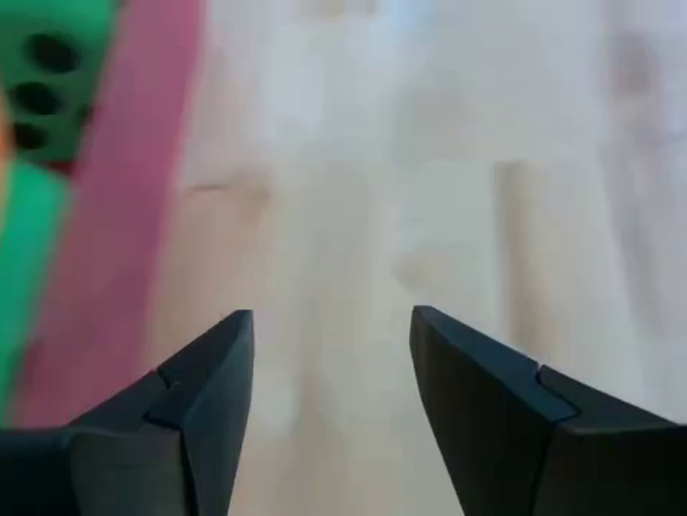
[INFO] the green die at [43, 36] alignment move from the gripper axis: left 9 cm, then up 7 cm
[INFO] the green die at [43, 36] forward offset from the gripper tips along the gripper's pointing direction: 6 cm
